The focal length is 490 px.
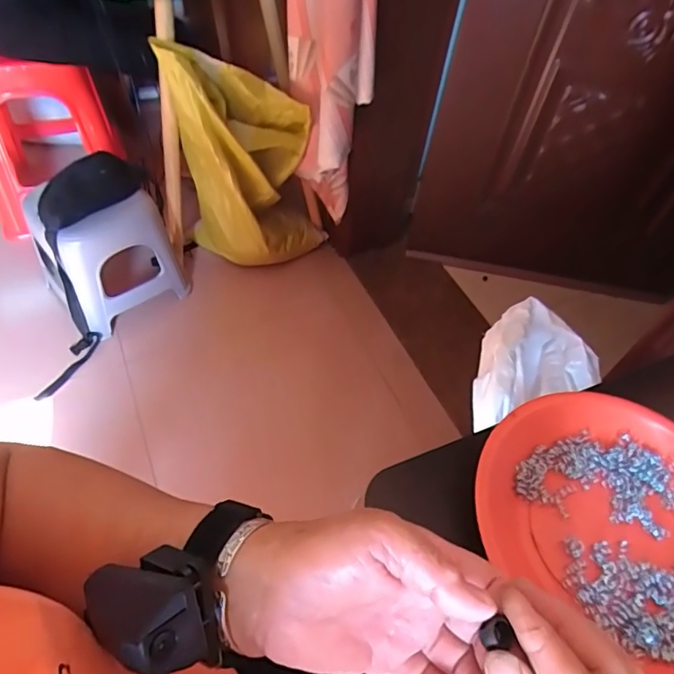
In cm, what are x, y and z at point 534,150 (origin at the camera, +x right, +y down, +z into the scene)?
(50.4, -47.4, 126.1)

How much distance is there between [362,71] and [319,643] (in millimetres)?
1054

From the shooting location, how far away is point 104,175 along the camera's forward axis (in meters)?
1.208

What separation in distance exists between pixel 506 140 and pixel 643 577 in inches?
45.86

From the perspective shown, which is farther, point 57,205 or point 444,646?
point 57,205

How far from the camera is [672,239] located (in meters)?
1.340

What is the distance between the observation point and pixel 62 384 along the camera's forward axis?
1.224 meters

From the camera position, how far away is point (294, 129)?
4.058ft

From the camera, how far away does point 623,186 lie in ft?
4.216

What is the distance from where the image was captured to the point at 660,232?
1.338 meters

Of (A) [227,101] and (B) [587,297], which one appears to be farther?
(B) [587,297]

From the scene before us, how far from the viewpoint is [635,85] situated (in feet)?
3.577

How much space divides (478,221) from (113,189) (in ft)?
3.314

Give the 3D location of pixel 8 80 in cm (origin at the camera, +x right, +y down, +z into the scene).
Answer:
(-77.5, -60.5, 116.7)

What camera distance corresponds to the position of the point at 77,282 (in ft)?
3.856

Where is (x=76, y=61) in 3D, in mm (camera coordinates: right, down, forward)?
(-655, -692, 1243)

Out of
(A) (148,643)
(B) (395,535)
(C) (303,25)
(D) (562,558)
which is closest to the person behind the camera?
(A) (148,643)

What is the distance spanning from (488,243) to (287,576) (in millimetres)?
1441

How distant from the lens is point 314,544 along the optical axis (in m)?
0.226

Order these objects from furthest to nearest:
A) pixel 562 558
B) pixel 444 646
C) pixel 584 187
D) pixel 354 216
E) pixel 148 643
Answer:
pixel 354 216, pixel 584 187, pixel 562 558, pixel 444 646, pixel 148 643

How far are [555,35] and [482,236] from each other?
575 millimetres

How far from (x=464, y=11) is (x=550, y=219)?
0.606 meters

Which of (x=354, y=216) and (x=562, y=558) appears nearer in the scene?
(x=562, y=558)
